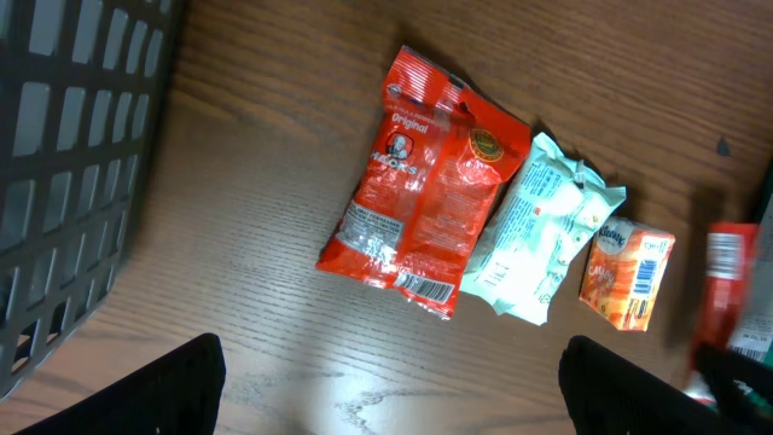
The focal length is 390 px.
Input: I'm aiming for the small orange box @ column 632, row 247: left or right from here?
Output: right
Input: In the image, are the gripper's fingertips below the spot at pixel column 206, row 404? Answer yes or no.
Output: no
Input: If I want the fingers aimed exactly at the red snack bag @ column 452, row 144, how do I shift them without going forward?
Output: right 4.2 centimetres; up 0.2 centimetres
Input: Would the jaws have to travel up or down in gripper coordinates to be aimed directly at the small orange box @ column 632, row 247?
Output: down
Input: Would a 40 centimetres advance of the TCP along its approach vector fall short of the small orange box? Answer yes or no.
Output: no
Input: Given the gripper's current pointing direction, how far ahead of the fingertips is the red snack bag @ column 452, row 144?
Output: about 18.2 centimetres
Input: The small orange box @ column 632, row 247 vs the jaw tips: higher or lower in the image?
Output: higher
